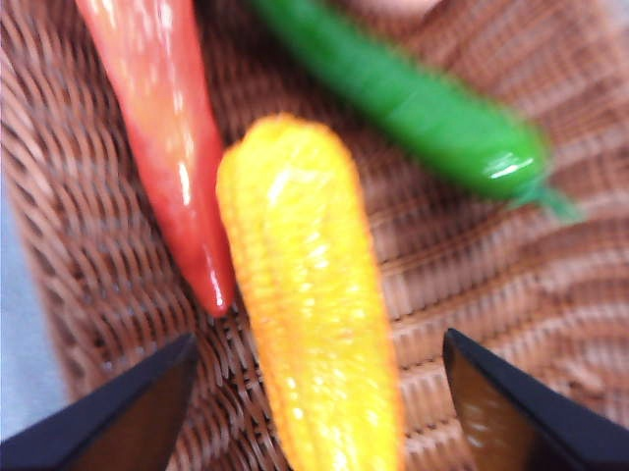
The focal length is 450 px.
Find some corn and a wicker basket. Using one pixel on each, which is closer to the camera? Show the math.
Corn: pixel (310, 304), depth ≈ 13.8 cm
Wicker basket: pixel (472, 293), depth ≈ 18.6 cm
Comparison: 13.8 < 18.6
Closer to the camera: corn
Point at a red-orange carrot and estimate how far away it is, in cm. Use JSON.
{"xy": [166, 128], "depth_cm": 15.8}
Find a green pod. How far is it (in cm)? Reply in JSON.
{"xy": [424, 108], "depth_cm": 16.6}
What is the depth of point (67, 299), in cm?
13.5
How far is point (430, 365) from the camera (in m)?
0.183
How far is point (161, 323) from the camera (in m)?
0.155
